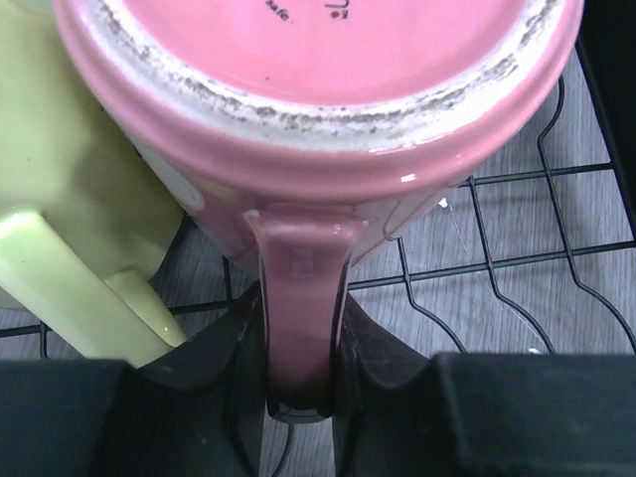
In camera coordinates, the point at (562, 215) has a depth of 21.0 cm.
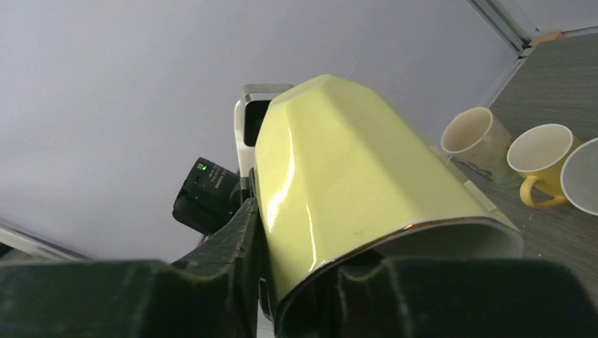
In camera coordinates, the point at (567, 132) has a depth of 39.9 cm.
